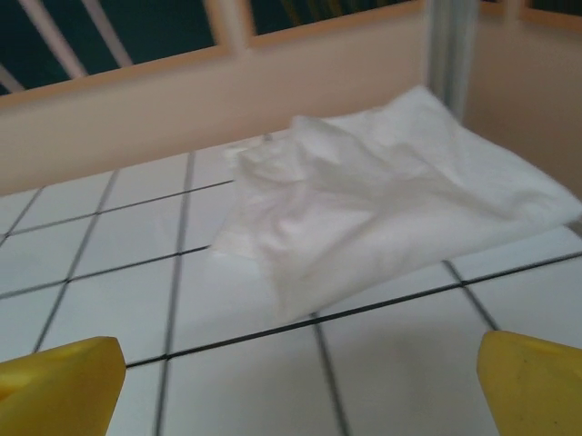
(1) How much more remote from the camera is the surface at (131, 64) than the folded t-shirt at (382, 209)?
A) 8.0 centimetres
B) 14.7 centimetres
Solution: B
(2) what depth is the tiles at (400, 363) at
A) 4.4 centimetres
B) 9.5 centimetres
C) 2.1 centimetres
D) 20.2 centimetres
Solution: D
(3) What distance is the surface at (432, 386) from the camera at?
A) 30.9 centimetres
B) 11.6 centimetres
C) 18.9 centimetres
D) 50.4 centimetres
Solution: C
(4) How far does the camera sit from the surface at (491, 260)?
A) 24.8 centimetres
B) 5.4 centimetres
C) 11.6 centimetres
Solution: A
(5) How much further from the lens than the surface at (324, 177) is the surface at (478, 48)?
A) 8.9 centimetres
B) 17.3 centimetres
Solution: A
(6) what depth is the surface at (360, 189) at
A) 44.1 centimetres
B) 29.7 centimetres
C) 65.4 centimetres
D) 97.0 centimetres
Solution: B
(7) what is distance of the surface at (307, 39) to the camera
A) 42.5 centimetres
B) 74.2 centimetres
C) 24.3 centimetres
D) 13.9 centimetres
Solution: A
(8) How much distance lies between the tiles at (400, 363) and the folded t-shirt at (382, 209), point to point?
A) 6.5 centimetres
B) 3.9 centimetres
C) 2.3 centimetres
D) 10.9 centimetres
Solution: D
